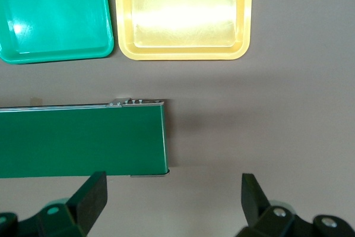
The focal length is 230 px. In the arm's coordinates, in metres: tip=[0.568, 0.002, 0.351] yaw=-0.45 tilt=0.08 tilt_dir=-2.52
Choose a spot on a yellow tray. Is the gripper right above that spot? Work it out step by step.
Yellow tray: pixel (181, 4)
Where the gripper would land: (191, 92)
Offset right in the image ≈ -0.019 m
Offset up in the image ≈ 0.183 m
Image right, in the arm's axes = (cos(yaw), sin(yaw)) = (cos(-0.45), sin(-0.45)) = (0.900, -0.435)
Image up, in the arm's axes = (-sin(yaw), cos(yaw)) = (0.435, 0.900)
Move = offset right * image right + offset up * image up = -0.019 * (0.900, -0.435) + 0.183 * (0.435, 0.900) = (0.063, 0.173) m
Target = tip + move = (0.568, 0.002) + (0.063, 0.173) = (0.631, 0.175) m
Length of the move = sqrt(0.063^2 + 0.173^2) = 0.184 m
Lined up (within 0.02 m)? 0.184 >= 0.02, so no
